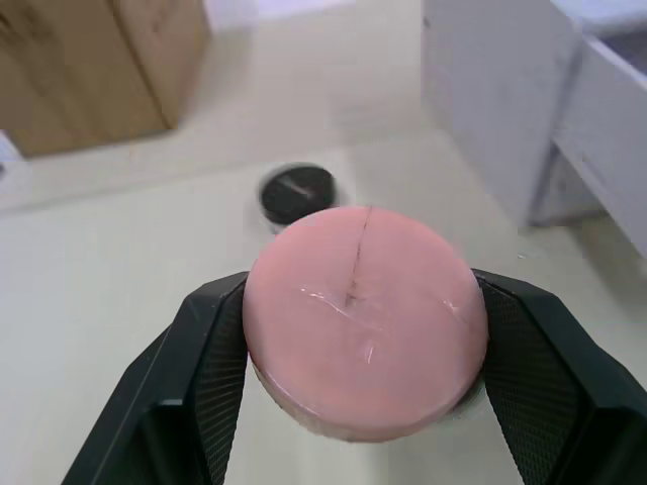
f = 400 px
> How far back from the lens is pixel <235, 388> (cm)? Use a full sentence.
Pixel <235, 388> lies at roughly 7.8 centimetres from the camera.
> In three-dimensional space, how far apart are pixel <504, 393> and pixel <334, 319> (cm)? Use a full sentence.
Going straight from pixel <504, 393> to pixel <334, 319> covers 3.6 centimetres.
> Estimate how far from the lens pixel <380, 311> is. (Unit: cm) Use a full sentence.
Pixel <380, 311> has a depth from the camera of 8.0 centimetres.
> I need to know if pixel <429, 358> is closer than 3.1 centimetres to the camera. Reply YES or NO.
NO
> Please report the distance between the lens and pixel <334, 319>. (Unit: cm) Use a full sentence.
Relative to the camera, pixel <334, 319> sits at a depth of 7.9 centimetres.
